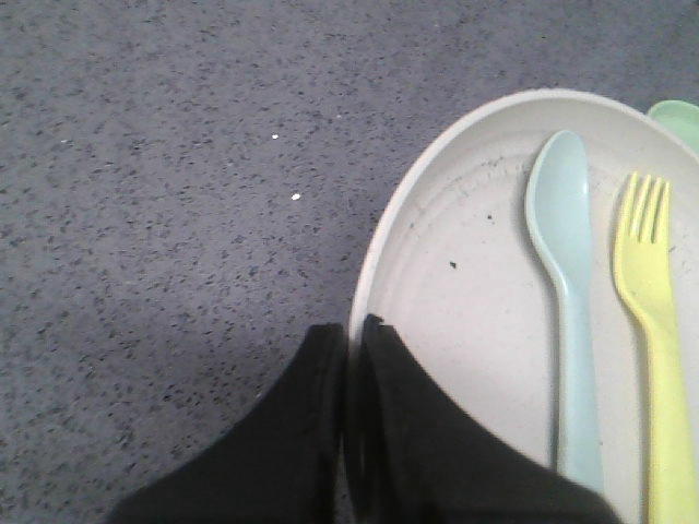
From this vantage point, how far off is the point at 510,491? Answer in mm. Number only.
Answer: 60
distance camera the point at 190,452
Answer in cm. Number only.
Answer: 21.1
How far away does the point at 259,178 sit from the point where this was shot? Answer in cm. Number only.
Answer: 27.6
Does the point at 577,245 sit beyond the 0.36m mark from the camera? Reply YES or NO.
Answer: NO.
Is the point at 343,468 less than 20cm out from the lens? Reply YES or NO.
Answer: YES.
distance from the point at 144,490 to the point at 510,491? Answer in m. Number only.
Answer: 0.041
